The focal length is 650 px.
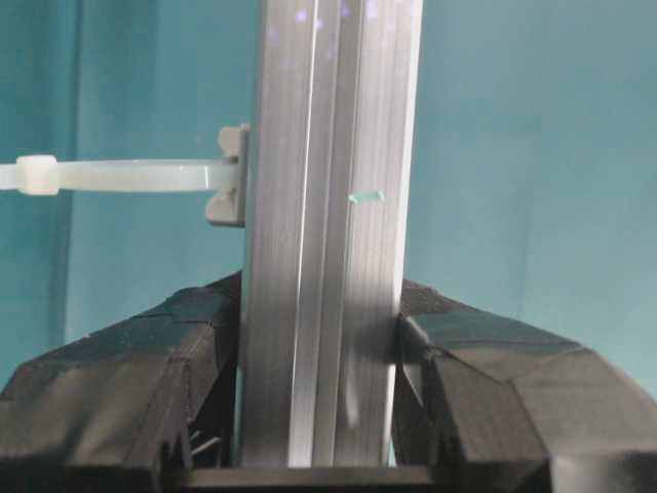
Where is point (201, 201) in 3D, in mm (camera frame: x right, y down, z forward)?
(-85, -30, 486)

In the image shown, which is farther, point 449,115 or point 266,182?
point 449,115

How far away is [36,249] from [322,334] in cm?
42.2

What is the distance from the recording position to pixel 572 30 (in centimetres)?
48.3

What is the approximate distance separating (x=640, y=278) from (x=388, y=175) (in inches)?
17.66

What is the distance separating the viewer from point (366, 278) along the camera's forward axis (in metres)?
0.11

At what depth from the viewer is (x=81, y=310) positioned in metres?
0.49

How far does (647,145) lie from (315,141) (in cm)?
45.3

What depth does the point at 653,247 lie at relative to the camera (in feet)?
1.62

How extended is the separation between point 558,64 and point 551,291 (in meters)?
0.17

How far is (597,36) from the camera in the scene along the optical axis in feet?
1.58

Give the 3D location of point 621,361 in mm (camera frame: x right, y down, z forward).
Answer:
(233, 91, 498)

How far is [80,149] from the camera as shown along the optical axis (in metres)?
0.48

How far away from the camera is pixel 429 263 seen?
494 mm

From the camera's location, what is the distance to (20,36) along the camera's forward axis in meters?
0.47

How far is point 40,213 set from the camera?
481 millimetres

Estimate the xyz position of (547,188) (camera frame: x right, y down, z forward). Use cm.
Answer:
(17.3, -4.0, 48.9)

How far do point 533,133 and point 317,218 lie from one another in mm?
414

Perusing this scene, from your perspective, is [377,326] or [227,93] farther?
[227,93]

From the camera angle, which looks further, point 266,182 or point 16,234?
point 16,234

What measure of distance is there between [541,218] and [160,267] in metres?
0.29
